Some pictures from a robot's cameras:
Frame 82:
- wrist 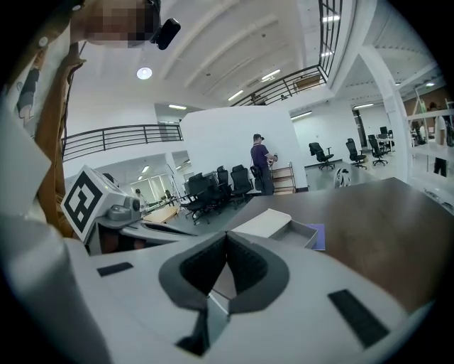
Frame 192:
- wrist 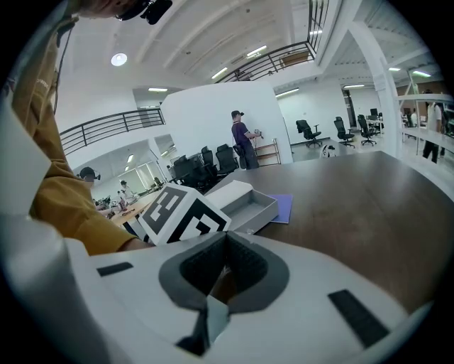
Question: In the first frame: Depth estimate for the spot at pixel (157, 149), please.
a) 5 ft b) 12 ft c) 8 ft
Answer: b) 12 ft

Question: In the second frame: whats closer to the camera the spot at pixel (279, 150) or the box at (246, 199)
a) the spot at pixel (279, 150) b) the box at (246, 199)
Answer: b) the box at (246, 199)

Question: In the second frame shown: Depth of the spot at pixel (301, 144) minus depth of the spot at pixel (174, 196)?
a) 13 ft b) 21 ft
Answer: a) 13 ft

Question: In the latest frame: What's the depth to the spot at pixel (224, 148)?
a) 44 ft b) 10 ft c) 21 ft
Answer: b) 10 ft

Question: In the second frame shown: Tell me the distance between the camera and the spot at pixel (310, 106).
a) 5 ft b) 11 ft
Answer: b) 11 ft

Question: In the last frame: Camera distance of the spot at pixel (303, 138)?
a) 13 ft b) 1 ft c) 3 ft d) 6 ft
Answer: a) 13 ft

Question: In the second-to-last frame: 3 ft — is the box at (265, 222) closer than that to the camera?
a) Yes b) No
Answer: a) Yes

